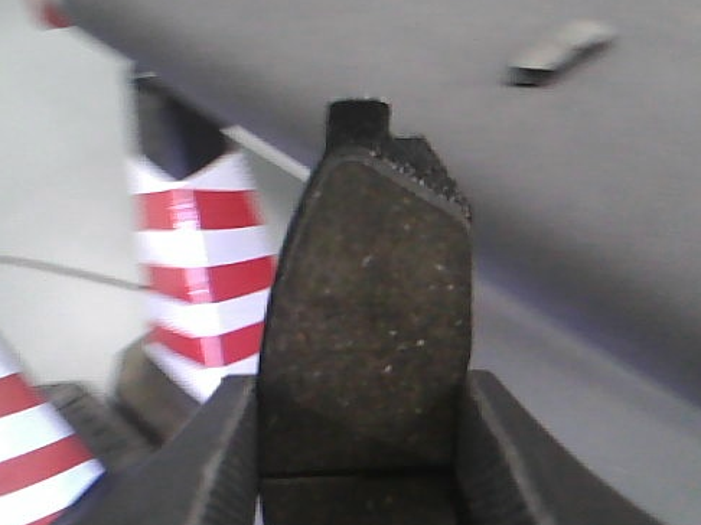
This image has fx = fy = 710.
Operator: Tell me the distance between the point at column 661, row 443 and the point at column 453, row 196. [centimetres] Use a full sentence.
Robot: As the crow flies, the point at column 661, row 443 to the point at column 453, row 196 is 123.6 cm.
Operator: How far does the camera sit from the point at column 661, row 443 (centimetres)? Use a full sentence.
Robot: The point at column 661, row 443 lies at roughly 120.3 cm from the camera.
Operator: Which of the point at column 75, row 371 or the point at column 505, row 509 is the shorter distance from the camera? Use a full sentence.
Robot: When the point at column 75, row 371 and the point at column 505, row 509 are compared by distance to the camera, the closer is the point at column 505, row 509.
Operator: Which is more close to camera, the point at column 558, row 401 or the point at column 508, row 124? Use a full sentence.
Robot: When the point at column 558, row 401 and the point at column 508, row 124 are compared by distance to the camera, the closer is the point at column 508, row 124.
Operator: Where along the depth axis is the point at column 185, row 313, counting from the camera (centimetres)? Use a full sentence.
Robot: Seen from the camera, the point at column 185, row 313 lies at a depth of 104.9 cm.
